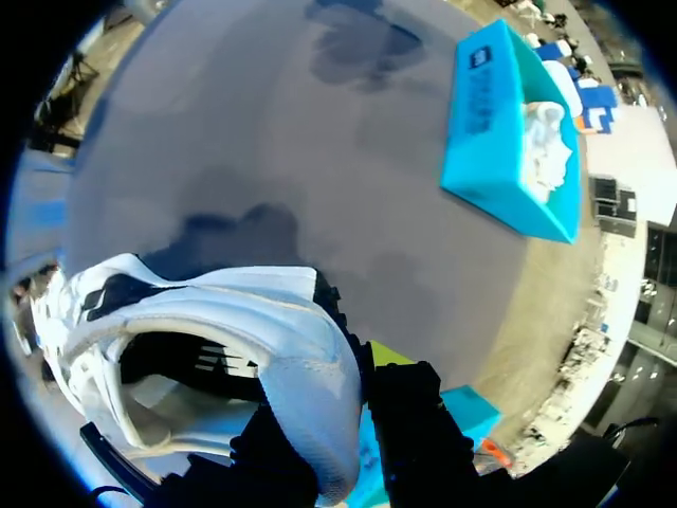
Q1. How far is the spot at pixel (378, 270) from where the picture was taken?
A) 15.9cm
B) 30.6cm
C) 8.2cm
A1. B) 30.6cm

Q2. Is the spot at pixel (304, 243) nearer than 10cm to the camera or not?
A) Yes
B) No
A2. B) No

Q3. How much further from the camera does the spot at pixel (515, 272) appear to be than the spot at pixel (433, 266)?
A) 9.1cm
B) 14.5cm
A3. A) 9.1cm

